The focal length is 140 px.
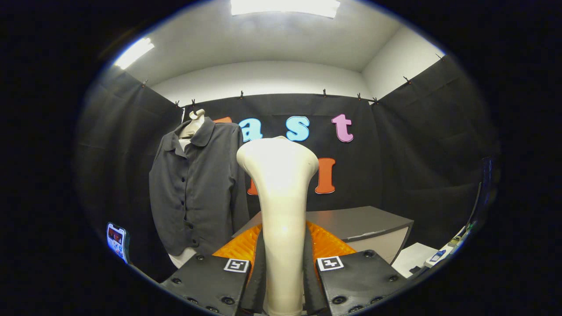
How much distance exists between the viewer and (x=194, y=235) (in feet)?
1.299

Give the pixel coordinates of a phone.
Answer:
(117, 241)

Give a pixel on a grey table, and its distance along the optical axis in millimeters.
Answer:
(373,224), 371 millimeters

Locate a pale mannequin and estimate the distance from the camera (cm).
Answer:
[196, 119], 53.8 cm

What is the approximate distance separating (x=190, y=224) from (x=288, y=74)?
93.95 inches

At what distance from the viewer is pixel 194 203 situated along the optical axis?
43.5cm

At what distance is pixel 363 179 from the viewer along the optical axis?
113.0 centimetres

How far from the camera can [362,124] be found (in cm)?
120.1

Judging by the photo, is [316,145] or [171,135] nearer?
[171,135]

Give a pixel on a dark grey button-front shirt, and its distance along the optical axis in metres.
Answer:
(197,192), 0.445 metres

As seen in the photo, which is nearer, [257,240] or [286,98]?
[257,240]

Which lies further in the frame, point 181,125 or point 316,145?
point 316,145

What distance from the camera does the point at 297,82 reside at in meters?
1.826

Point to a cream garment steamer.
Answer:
(281, 206)

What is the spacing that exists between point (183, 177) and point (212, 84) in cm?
220.4

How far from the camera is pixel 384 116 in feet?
3.668

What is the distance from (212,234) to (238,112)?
1.215 meters

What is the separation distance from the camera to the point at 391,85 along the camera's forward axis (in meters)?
1.241

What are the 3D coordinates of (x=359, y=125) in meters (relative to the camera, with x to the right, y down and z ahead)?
(0.706, -0.421, 1.200)

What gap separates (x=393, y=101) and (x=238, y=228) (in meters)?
1.616

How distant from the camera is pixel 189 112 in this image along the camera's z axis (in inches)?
51.87

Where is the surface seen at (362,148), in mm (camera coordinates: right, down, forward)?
(697, -158, 1165)
